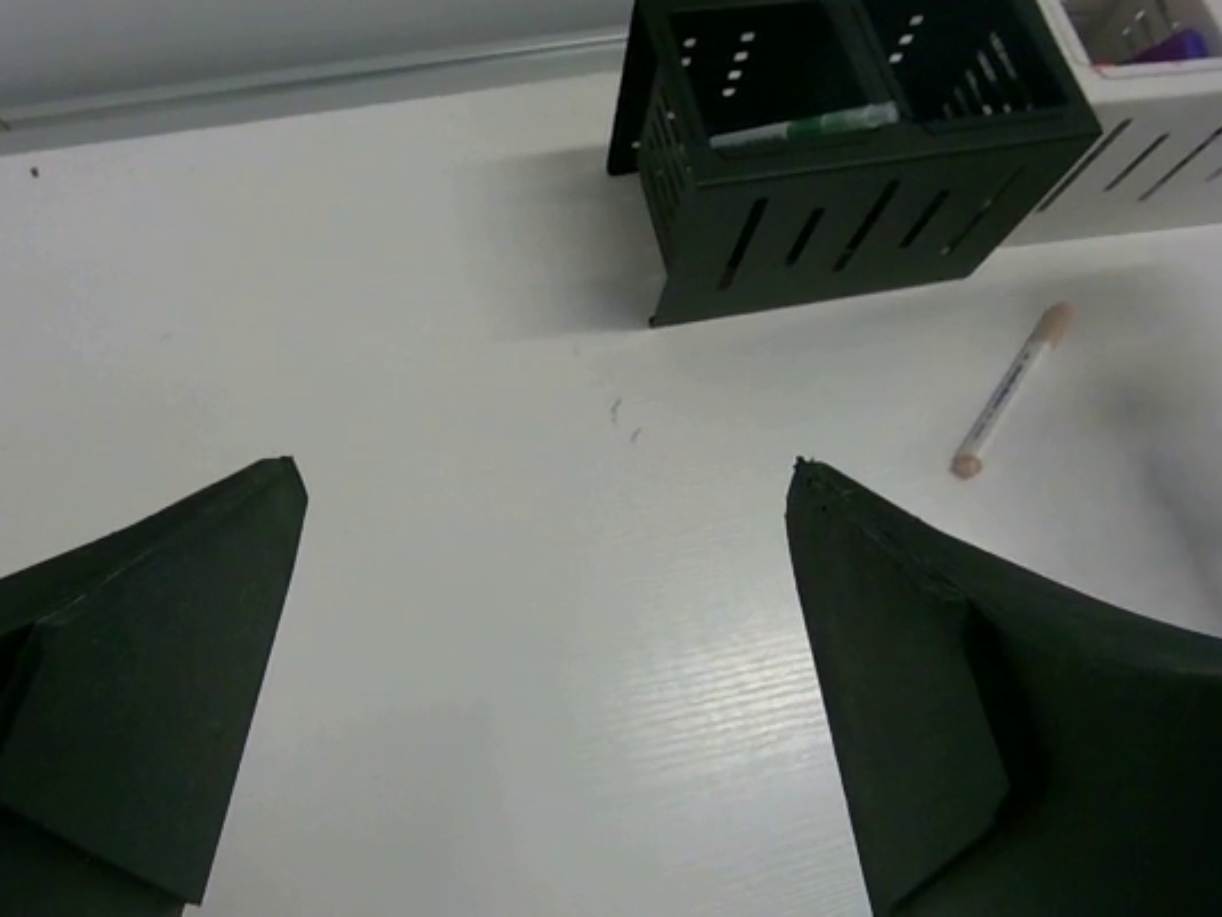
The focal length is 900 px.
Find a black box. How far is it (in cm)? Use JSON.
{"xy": [903, 204], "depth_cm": 40.9}
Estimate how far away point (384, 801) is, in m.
0.375
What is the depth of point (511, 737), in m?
0.389
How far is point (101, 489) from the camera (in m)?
0.422
